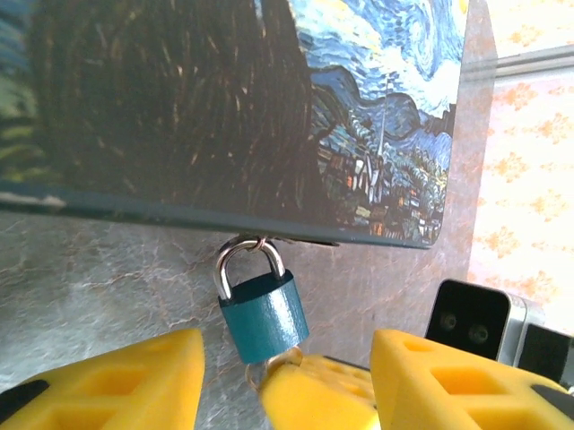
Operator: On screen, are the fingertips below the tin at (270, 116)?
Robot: yes
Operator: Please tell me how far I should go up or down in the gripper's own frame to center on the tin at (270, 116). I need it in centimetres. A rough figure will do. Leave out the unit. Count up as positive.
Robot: +6
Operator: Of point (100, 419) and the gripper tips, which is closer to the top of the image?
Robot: the gripper tips
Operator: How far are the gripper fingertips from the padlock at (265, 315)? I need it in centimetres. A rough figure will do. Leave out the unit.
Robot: 2
